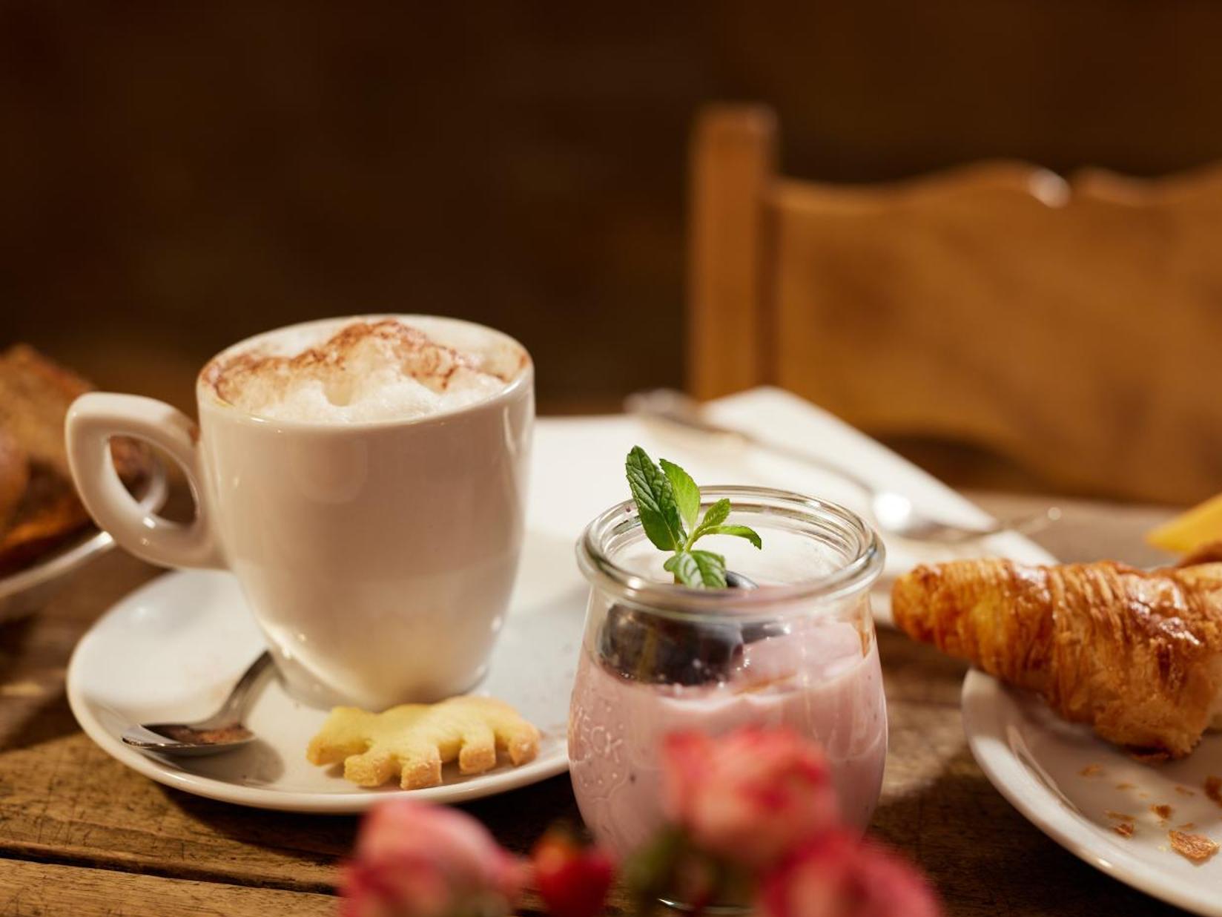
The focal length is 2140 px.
Is the white cappuccino cup's width bigger than 20 centimeters? Reply YES or NO.

NO

Would the glass yogurt jar go between two walls 10 centimeters apart? Reply YES or NO.

YES

Checking: how far is the white cappuccino cup from my camera right now?

56.2 centimeters

From end to end, how long is the small white plate located at x=271, y=771?

14.3 centimeters

I need to know which of the croissant and the glass yogurt jar is farther from the camera.

The croissant

